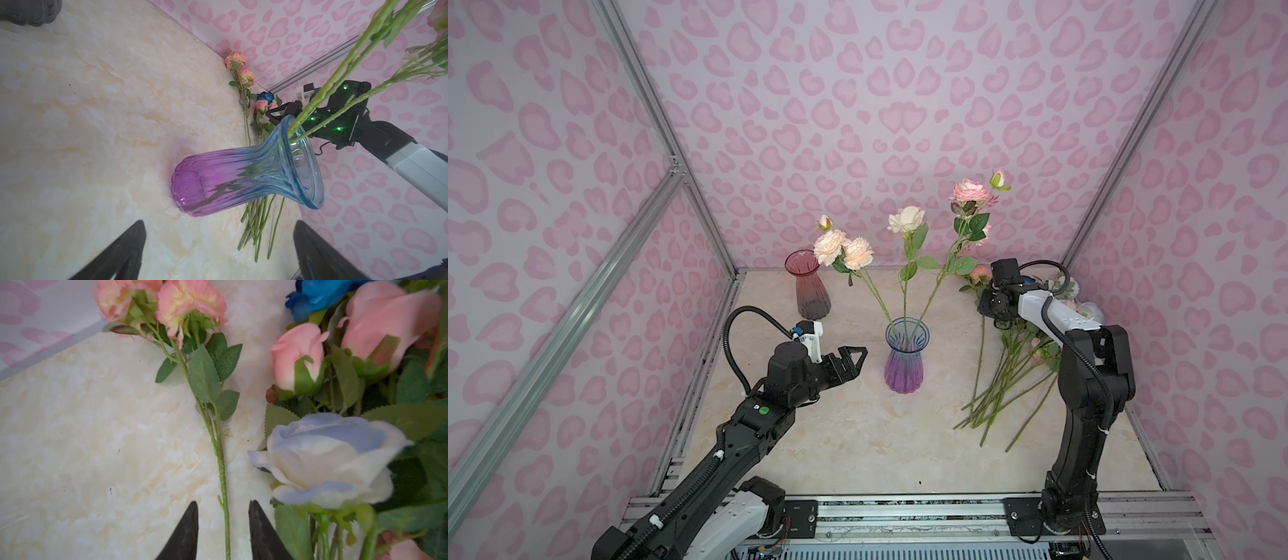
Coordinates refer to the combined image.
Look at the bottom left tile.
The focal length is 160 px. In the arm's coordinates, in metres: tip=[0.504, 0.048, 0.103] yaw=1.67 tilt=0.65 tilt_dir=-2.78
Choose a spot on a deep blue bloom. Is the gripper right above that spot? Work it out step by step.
Deep blue bloom: pixel (315, 294)
Spot straight below the gripper: (235, 481)
Error right in the image ≈ 0.078 m
Error up in the image ≈ 0.158 m
Image right, in the arm's axes = (cos(yaw), sin(yaw)) = (cos(1.67), sin(1.67)) = (-0.099, 0.995)
Image up, in the arm's axes = (-sin(yaw), cos(yaw)) = (-0.995, -0.099)
Move = error right × image right + error up × image up = 0.078 × (-0.099, 0.995) + 0.158 × (-0.995, -0.099) = (-0.165, 0.062) m
Target = tip + move = (0.504, 0.048) + (-0.165, 0.062) = (0.339, 0.110) m
Distance to move = √((-0.165)² + 0.062²) = 0.176 m
Lined up (within 0.02 m)? 0.176 ≥ 0.02, so no
